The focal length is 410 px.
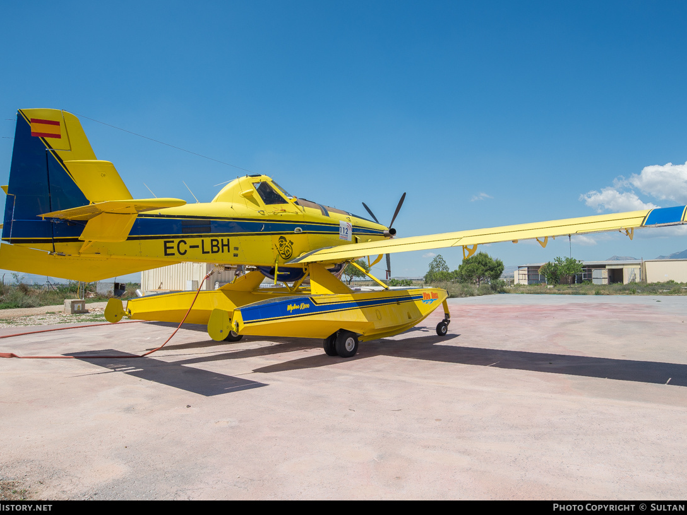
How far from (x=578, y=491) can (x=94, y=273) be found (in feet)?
27.5

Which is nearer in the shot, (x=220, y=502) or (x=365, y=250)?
(x=220, y=502)

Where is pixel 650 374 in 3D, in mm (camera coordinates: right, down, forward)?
(5090, 1946, 6637)

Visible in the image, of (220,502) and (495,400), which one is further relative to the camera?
(495,400)

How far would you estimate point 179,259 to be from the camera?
26.1 feet

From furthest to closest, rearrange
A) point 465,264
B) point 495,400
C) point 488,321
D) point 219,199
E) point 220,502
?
point 465,264, point 488,321, point 219,199, point 495,400, point 220,502

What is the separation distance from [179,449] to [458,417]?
9.80 ft

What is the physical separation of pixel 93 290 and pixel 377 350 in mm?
25740

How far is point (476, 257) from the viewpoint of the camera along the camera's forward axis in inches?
2763

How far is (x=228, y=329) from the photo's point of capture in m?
7.29

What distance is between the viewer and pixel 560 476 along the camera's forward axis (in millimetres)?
3158

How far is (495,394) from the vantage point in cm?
565

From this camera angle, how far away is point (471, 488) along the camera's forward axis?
297cm

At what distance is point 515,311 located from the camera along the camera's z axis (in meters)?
18.8

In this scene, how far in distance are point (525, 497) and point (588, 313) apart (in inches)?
670

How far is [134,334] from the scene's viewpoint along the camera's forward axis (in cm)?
1177

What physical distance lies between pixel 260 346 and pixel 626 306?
20.4 m

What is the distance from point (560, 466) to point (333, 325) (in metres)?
5.47

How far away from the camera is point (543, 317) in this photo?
15.8m

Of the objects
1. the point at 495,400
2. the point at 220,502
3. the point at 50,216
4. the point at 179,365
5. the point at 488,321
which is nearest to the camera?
the point at 220,502

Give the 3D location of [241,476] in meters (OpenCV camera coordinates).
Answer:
(-0.81, 1.74, 3.26)

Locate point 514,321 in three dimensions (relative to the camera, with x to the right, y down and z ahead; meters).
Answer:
(6.24, 2.34, 14.66)
